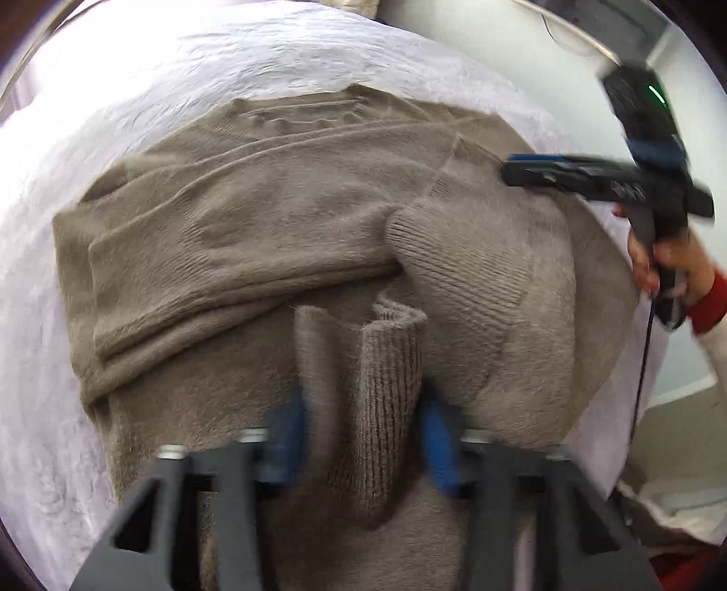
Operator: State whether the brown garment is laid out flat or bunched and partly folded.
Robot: Bunched and partly folded
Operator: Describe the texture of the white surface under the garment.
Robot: It looks soft and fuzzy, with a slightly wrinkled, plush pile.
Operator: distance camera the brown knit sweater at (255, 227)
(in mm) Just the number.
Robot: 132
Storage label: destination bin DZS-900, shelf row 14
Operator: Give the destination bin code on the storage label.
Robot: The destination bin code is DZS-900.
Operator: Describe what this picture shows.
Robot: A brown knit garment lies partly folded on a white fuzzy surface, with blurry black gripper jaws in the foreground and a hand holding a black gripper device at the right.
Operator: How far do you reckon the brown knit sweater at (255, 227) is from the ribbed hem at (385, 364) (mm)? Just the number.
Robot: 97
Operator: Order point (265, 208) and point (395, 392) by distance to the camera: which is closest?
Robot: point (395, 392)
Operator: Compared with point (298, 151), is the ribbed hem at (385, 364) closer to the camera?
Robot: Yes
